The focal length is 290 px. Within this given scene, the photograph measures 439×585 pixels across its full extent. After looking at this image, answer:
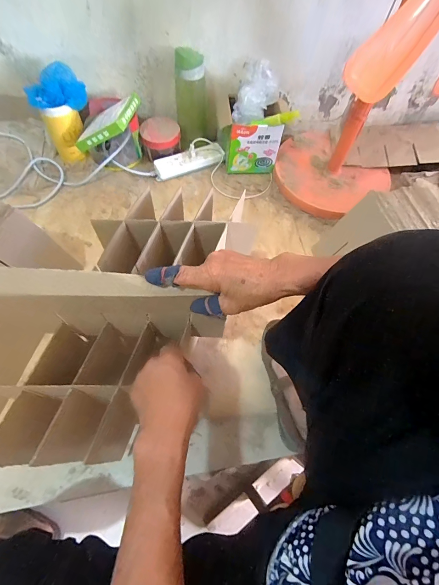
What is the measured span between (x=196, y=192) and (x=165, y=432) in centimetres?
62.8

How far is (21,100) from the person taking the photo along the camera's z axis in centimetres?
78.6

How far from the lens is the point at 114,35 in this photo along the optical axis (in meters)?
0.677

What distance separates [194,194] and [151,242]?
335 mm

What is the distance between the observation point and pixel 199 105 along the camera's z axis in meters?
0.755

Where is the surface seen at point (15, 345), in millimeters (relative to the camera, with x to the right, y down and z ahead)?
(-360, 93, 513)

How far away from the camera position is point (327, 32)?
0.682 metres

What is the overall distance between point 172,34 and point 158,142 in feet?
0.756

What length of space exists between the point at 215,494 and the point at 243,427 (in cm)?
27.0

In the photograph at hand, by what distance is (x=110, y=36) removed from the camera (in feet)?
2.221

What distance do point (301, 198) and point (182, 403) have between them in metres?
0.622

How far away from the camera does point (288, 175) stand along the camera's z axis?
780mm

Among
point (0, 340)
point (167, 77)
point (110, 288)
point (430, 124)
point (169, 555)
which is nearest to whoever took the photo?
point (169, 555)

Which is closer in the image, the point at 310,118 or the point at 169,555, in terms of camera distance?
the point at 169,555

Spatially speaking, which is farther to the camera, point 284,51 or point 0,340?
point 284,51

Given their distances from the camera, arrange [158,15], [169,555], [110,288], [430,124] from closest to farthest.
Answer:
[169,555] < [110,288] < [158,15] < [430,124]

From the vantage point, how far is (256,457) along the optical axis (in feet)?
1.670

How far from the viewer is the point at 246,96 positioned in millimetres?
705

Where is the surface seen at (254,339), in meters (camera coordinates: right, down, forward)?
(0.070, 0.094, 0.586)

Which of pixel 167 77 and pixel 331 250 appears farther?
pixel 167 77

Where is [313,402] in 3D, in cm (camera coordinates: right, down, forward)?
(11.5, 13.5, 35.4)

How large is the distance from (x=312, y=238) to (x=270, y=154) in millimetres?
259

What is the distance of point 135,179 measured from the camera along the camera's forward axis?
791 millimetres
